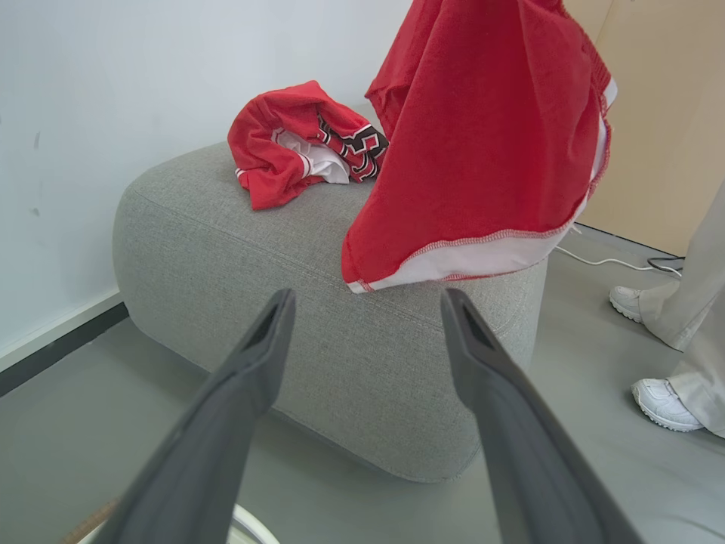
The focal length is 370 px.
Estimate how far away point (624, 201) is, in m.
1.297
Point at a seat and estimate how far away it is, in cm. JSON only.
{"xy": [244, 250], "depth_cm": 39.6}
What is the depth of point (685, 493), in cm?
56.9
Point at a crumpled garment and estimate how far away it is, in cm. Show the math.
Position in the image: (275, 143)
Opposite edges: (234, 160), (369, 120)
Size in the image = √((369 − 234)² + (160 − 120)²) = 141 px
Real size ≈ 16.3 cm
Depth = focal length × real size ÷ size in the image = 370 × 16.3 ÷ 141 = 42.8 cm
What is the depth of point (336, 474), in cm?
52.3
